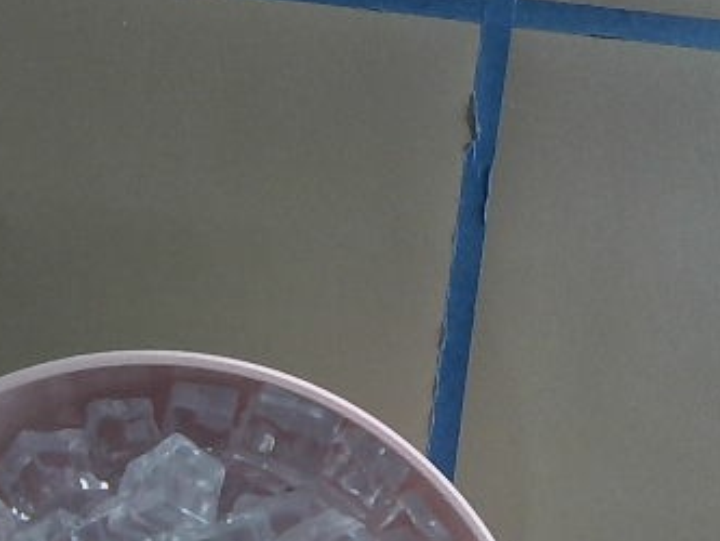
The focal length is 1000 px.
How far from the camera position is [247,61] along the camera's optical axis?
0.34m

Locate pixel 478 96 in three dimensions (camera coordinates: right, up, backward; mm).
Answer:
(40, 59, -340)

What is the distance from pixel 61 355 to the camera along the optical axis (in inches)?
13.65

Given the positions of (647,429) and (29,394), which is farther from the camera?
(647,429)

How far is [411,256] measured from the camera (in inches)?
13.44

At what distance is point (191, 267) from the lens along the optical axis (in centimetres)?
34.4

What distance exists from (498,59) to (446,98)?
0.02 metres

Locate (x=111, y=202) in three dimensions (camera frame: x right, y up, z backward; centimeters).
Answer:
(-8.5, 2.3, -34.5)

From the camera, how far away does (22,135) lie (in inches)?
13.61

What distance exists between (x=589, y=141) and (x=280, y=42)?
0.11m

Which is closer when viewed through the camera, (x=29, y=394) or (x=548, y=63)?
(x=29, y=394)

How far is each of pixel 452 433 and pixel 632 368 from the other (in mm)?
65

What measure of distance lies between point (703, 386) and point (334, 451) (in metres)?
0.14

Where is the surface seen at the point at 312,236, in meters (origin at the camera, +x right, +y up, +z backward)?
(-0.016, 0.011, -0.343)

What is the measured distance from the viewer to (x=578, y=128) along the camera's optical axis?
339 mm

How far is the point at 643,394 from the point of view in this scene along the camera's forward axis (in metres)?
0.34

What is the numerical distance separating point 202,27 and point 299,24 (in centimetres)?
3.3

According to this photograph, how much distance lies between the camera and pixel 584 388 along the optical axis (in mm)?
340

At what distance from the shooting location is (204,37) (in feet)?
1.12

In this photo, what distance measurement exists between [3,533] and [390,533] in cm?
11.2
